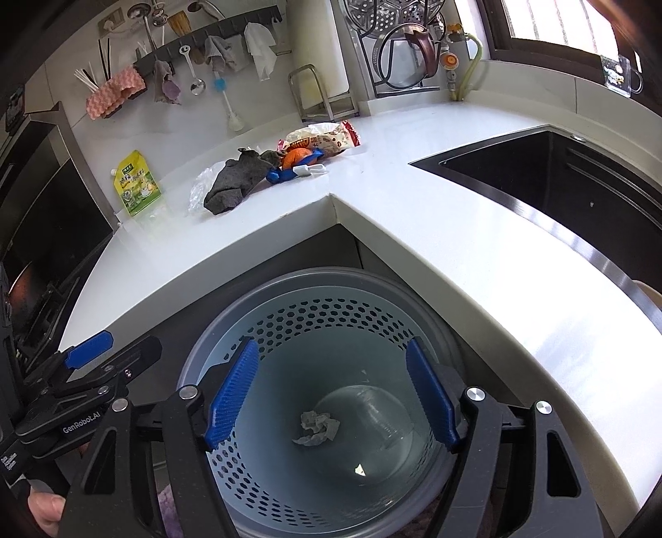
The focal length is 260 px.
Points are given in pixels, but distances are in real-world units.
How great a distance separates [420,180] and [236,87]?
670 millimetres

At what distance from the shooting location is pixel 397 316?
238 mm

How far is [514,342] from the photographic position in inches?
3.80

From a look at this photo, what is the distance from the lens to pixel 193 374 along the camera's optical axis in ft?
0.750

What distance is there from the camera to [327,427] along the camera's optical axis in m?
0.347

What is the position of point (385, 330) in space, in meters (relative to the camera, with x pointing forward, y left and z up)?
(0.275, -0.059, -0.053)

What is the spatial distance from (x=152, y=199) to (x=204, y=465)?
2.595 feet

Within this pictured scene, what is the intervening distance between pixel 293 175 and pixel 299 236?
9.6 centimetres

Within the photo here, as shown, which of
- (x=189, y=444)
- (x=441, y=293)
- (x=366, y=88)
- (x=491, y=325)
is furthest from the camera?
(x=366, y=88)

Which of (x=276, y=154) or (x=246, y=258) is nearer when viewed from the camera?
(x=246, y=258)

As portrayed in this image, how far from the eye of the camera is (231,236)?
0.236 metres

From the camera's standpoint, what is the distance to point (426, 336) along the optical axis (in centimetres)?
19.9

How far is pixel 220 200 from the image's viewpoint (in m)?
0.283

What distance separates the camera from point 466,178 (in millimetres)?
203

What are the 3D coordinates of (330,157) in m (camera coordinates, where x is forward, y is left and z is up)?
(0.327, 0.003, 0.175)

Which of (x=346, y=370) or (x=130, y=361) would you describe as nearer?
(x=130, y=361)

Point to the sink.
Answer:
[559,178]

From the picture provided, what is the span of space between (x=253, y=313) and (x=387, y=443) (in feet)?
0.841
